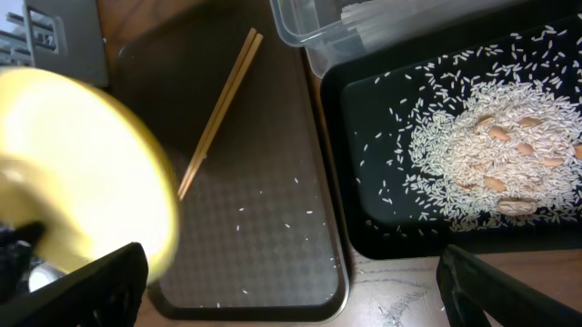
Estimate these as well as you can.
axial distance tip to the yellow plate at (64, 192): 0.165m
sideways alignment to the yellow plate: 0.212m left
gripper lateral delta to the black tray at (356, 104): 0.071m right
axial distance tip to the black tray at (356, 104): 0.239m
